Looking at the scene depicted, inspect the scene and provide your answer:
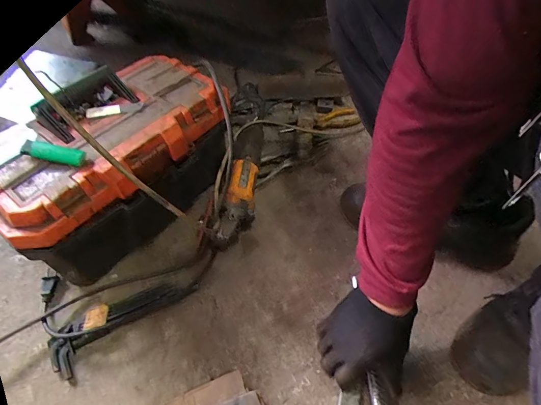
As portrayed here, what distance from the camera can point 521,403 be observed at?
0.51 m

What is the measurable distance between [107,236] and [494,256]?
0.62m

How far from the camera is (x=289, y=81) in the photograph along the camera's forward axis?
878mm

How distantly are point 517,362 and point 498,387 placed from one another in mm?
45

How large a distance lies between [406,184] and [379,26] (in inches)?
6.89

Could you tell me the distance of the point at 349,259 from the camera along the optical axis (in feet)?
2.04

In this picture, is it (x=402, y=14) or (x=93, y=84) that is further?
(x=93, y=84)

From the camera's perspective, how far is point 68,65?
107.5 centimetres

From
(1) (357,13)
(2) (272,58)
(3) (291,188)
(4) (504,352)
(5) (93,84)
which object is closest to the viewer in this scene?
(1) (357,13)

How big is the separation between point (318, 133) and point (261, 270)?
35.2cm

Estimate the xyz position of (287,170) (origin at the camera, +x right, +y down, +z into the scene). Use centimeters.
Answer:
(3.5, -6.9, 74.4)

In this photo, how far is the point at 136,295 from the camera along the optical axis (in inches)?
22.77

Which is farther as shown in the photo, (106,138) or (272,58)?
(272,58)

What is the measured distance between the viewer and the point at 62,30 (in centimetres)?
130.9

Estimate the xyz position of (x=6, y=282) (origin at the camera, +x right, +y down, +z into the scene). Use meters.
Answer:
(-0.449, 0.136, 0.597)

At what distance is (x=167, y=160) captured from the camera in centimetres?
53.3

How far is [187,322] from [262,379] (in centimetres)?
14.6

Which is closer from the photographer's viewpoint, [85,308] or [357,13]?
[357,13]

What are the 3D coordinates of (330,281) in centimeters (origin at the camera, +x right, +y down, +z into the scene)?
(10.4, 13.7, 60.7)

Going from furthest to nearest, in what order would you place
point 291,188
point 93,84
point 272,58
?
point 272,58, point 291,188, point 93,84

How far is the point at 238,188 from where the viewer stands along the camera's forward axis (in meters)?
0.64

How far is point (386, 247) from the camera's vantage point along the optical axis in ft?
1.30

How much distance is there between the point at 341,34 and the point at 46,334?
59.1cm
